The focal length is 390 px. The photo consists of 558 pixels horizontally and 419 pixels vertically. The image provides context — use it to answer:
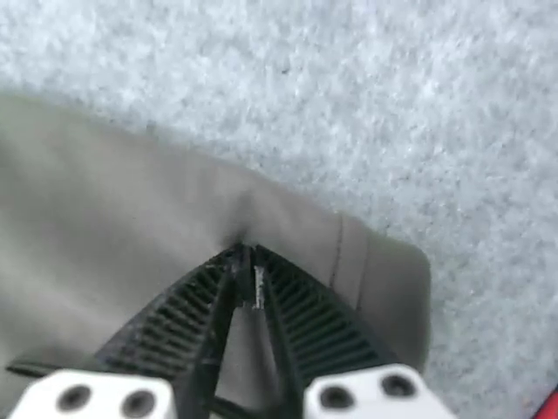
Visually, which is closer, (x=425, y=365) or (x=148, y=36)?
(x=148, y=36)

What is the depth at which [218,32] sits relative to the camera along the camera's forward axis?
10.5cm

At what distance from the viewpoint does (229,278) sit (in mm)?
115

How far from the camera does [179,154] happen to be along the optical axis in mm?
113

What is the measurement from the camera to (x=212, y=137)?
0.370 feet

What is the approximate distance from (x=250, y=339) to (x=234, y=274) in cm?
2.3

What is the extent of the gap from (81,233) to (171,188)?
30mm

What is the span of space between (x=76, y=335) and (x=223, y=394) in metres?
0.050

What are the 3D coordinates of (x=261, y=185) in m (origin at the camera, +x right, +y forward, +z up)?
(-0.004, 0.115, 0.006)

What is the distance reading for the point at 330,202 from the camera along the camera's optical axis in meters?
0.118

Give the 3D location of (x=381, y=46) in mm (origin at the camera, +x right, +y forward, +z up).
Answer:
(29, 107, 42)

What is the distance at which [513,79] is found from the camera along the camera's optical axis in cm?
11.0

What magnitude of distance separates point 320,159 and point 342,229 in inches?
0.86

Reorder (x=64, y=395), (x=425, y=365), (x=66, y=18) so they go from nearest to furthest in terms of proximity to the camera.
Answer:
(x=64, y=395) < (x=66, y=18) < (x=425, y=365)

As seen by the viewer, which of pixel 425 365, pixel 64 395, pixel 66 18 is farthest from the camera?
pixel 425 365

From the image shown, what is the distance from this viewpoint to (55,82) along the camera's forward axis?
0.108 metres

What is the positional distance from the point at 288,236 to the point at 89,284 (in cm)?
6.1

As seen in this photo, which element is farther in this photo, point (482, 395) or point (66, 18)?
point (482, 395)

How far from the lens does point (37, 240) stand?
115 millimetres

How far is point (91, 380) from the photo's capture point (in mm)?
76

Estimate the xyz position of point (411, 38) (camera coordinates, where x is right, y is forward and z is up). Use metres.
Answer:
(0.037, 0.106, 0.044)

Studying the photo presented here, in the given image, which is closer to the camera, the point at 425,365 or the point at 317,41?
the point at 317,41

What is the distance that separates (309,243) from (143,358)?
2.14 inches
